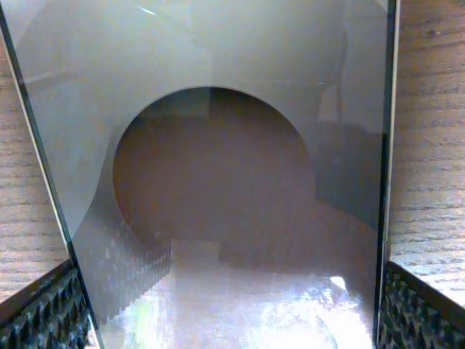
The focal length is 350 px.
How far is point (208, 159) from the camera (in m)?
0.08
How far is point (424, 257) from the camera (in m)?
0.09
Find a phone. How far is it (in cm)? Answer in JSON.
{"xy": [205, 73], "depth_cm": 7.5}
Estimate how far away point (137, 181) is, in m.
0.08
